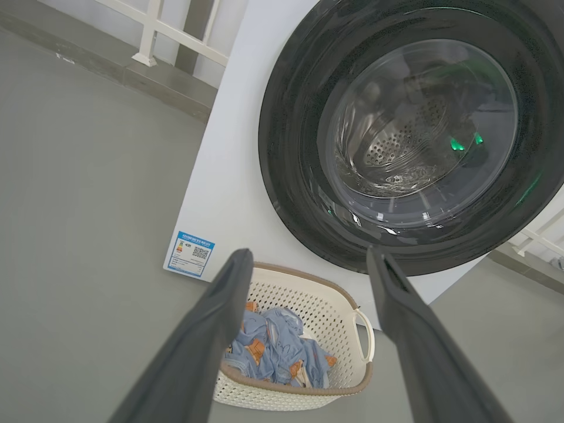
Next, the distance between point (472, 143) and point (355, 291). (in centimetres) No need to be exact.
Approximately 37 cm.
Point (168, 45) from point (483, 249), distance, in centimetres? No need to be exact.
Approximately 118 cm.
How far is point (211, 88) away from point (384, 113), in centimetres? No need to be exact.
Approximately 84 cm.
How far off is point (355, 291) from whoever took this picture, in centimetres? No need to be exact.
Approximately 62 cm.
In this picture, how far from the camera is point (304, 313), in centimetres? No need to be exact.
Approximately 63 cm.
distance camera point (483, 249)
(in centimetres) No need to be exact.
Approximately 47 cm.
Pick the farther one: point (211, 88) or point (384, 113).
Point (211, 88).
